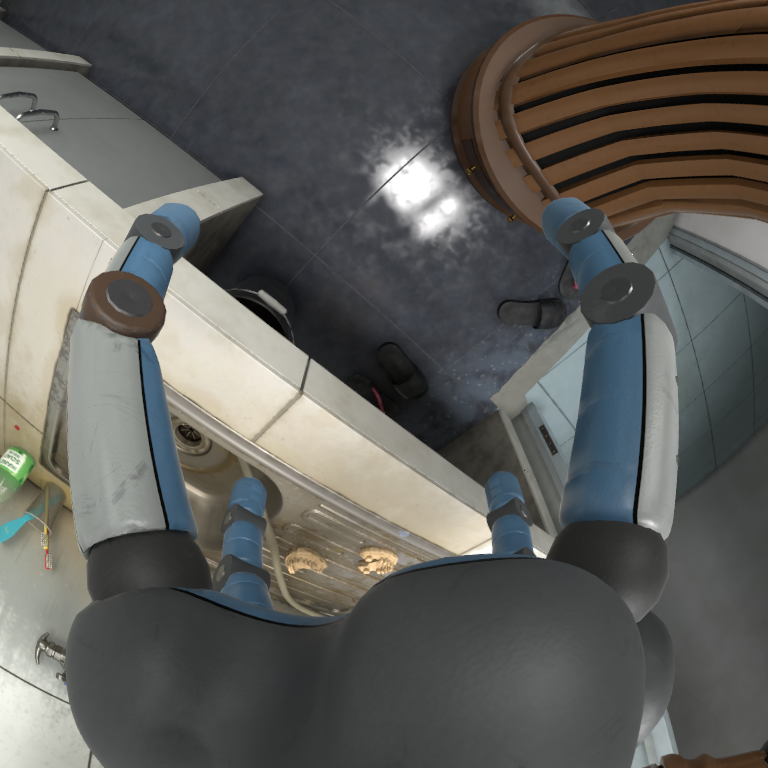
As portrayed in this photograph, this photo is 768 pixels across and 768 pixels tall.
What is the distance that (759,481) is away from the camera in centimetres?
151.2

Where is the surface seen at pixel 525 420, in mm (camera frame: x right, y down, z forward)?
(553, 143, 1372)

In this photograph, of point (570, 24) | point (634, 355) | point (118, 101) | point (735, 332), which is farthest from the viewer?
point (735, 332)

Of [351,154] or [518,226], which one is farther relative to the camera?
[518,226]

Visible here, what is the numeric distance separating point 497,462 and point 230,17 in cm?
167.3

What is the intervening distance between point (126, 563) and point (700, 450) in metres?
2.639

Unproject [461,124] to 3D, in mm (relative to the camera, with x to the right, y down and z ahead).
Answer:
(193, -645, 751)

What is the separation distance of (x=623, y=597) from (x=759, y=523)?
2.865 meters

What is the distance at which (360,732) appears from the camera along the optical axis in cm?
2.1

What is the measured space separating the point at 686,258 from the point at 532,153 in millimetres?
839

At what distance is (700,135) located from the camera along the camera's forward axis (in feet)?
1.048

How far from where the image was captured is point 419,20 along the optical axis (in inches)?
25.74

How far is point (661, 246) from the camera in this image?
1023 mm

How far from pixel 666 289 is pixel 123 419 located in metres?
1.609

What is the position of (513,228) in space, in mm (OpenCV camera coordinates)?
(395, -475, 1016)

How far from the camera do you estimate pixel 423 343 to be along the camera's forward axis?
1.239 meters

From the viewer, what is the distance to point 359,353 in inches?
49.33

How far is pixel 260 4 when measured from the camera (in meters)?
0.592

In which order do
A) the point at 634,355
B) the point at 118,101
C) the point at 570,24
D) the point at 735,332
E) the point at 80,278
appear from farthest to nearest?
1. the point at 735,332
2. the point at 118,101
3. the point at 570,24
4. the point at 80,278
5. the point at 634,355

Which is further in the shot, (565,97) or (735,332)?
(735,332)

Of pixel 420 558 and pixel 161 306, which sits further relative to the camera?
pixel 420 558

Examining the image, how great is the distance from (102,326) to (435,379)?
1286 millimetres

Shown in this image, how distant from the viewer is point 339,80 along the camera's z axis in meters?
0.759
